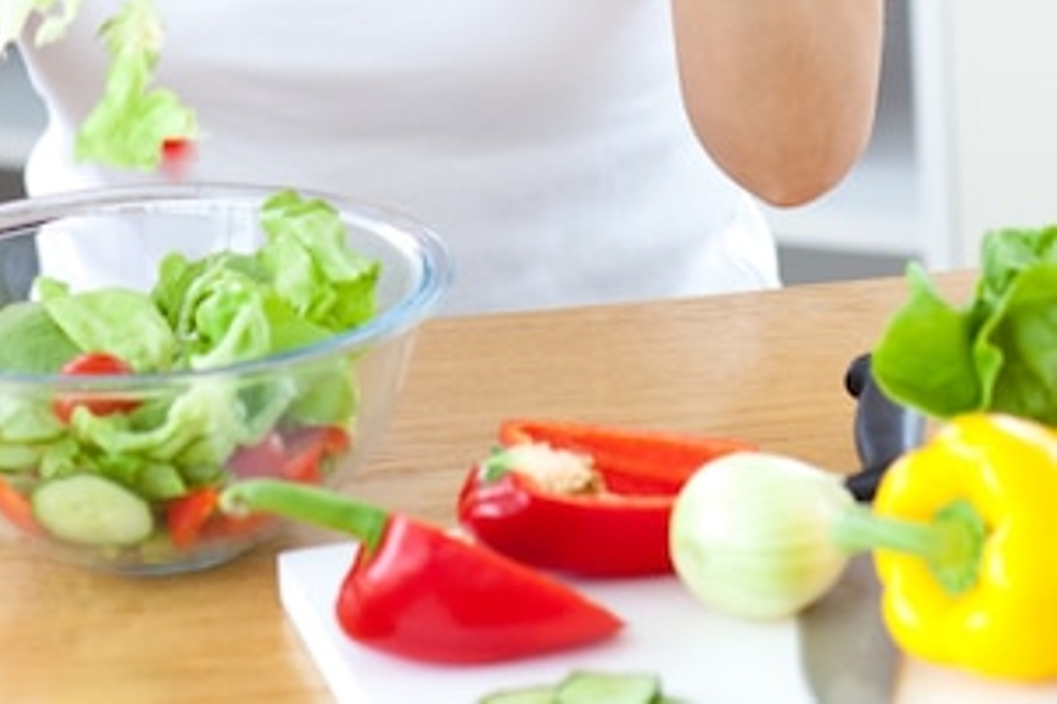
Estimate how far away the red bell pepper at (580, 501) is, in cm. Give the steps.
Opposite edges: (459, 521), (737, 451)
True size: about 8.3 cm
Apparent size = sqrt((737 - 459)^2 + (521 - 451)^2) = 287 px
Focal length: about 5540 px
Depth = focal length * true size / apparent size = 5540 * 8.3 / 287 = 160.2 cm
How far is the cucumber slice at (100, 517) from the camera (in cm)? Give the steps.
Opposite edges: (31, 499), (154, 526)
True size: about 3.6 cm
Apparent size = sqrt((154 - 31)^2 + (526 - 499)^2) = 126 px
Depth = focal length * true size / apparent size = 5540 * 3.6 / 126 = 158.3 cm
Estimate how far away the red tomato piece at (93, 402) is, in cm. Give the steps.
Opposite edges: (56, 400), (134, 400)
True size: about 2.2 cm
Apparent size = 134 - 56 = 78 px
Depth = focal length * true size / apparent size = 5540 * 2.2 / 78 = 156.3 cm
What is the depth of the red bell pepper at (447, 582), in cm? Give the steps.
Opposite edges: (229, 506), (622, 633)
True size: about 11.6 cm
Apparent size = sqrt((622 - 229)^2 + (633 - 506)^2) = 413 px
Depth = focal length * true size / apparent size = 5540 * 11.6 / 413 = 155.6 cm
